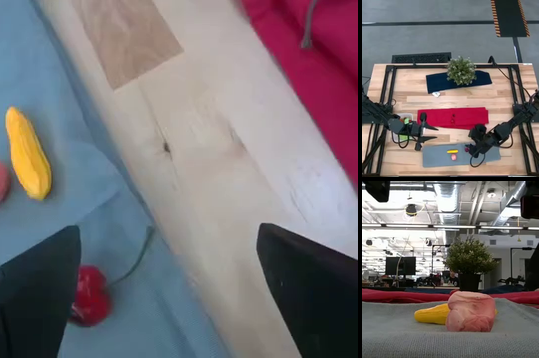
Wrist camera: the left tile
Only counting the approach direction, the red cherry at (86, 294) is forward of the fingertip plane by 1.1 centimetres.
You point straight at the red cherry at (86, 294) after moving 3.2 centimetres to the left and 3.4 centimetres down.
